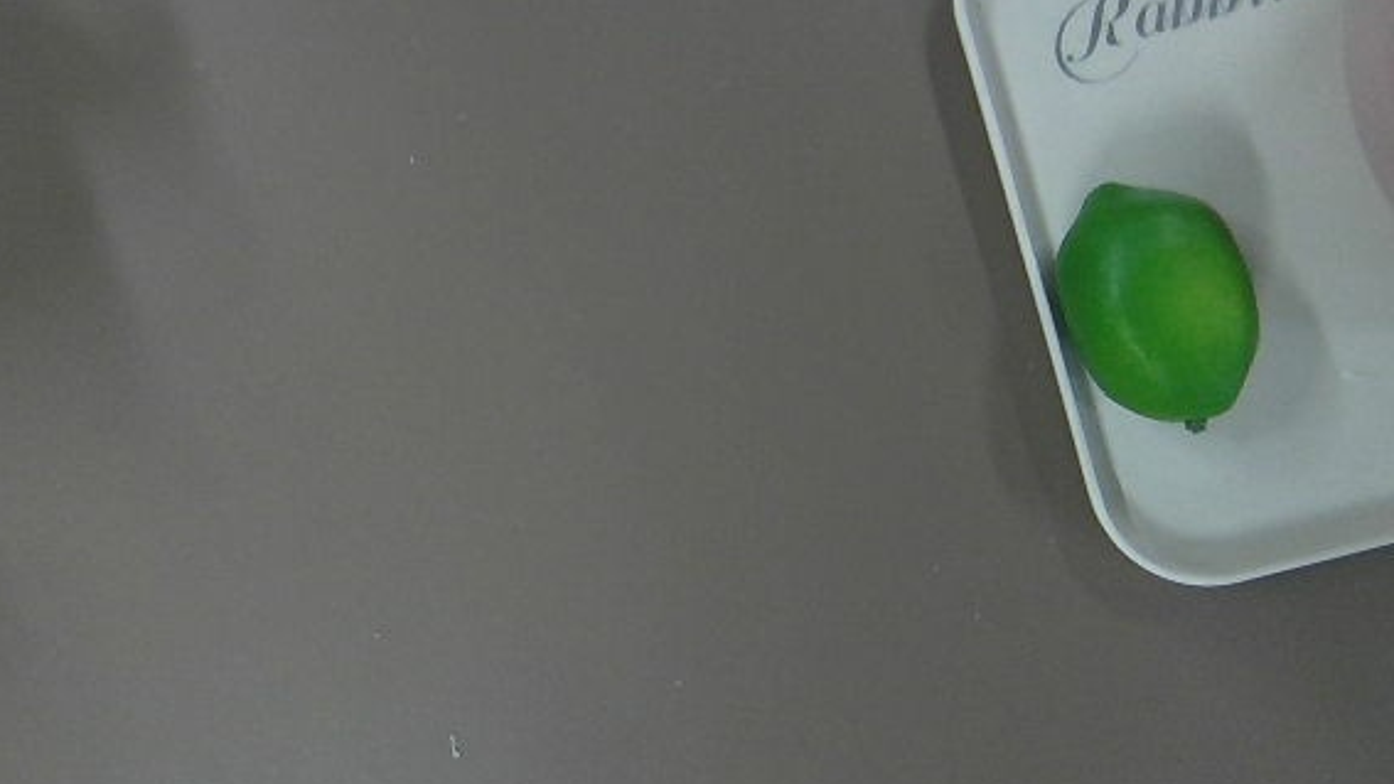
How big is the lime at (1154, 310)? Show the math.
True size ≈ 6.1 cm
Edge pixels: (1127, 408), (1187, 195)
Size in the image = √((1187 − 1127)² + (408 − 195)²) = 221 px
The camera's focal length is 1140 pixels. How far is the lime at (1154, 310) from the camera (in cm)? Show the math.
Distance from the camera = focal length × true size / size in the image = 1140 × 6.1 / 221 = 31.5 cm
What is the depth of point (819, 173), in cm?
36.0
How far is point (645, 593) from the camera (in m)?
0.37
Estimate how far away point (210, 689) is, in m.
0.37
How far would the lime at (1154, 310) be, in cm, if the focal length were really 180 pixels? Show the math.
Distance from the camera = focal length × true size / size in the image = 180 × 6.1 / 221 = 5.0 cm
